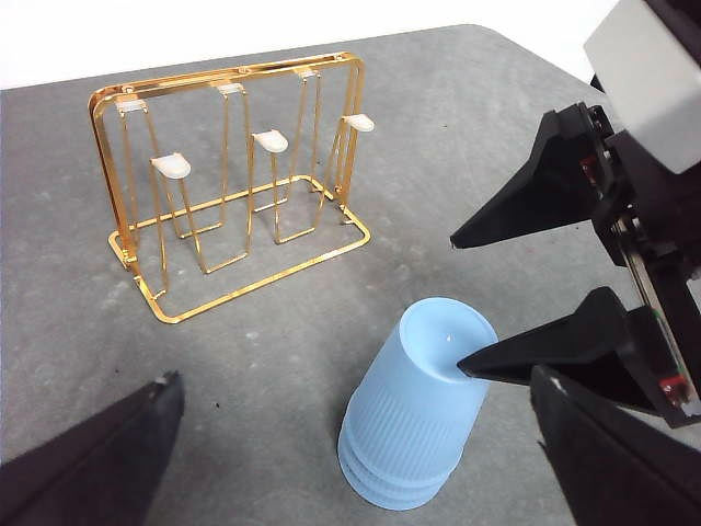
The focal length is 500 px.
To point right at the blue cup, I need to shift 29 mm to the right and 105 mm down.
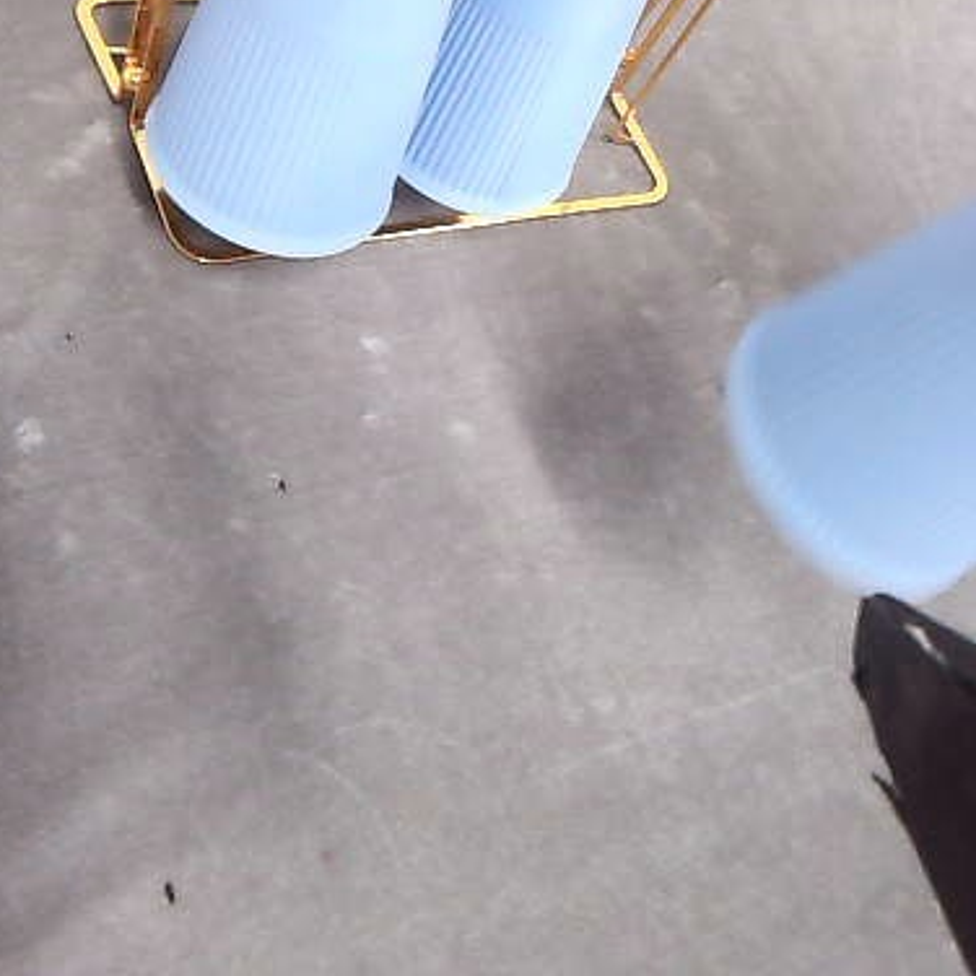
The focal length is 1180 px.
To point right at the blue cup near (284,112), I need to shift 38 mm to the left and 19 mm up.
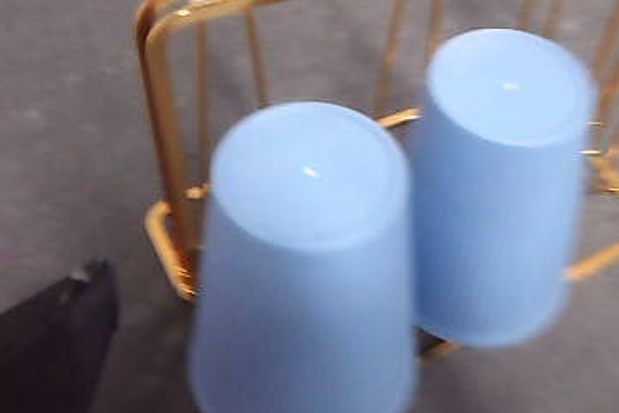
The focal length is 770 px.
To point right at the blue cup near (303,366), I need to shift 33 mm to the left and 88 mm down.
